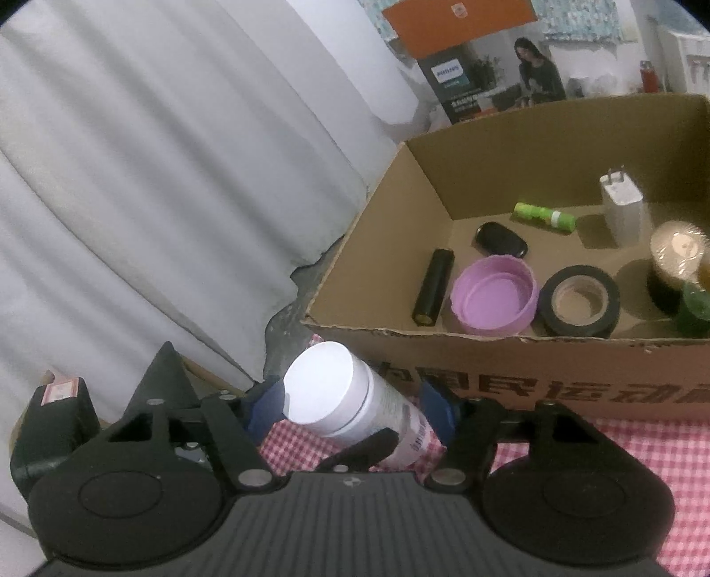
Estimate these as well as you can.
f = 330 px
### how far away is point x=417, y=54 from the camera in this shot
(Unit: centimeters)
About 81.6 cm.

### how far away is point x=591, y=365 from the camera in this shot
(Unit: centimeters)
About 11.2 cm.

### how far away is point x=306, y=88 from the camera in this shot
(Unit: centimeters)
About 118.8 cm.

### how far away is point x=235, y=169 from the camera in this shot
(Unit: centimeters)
About 107.3 cm.

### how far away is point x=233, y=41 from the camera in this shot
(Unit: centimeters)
About 92.1 cm.

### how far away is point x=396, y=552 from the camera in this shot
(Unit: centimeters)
About 3.9 cm.

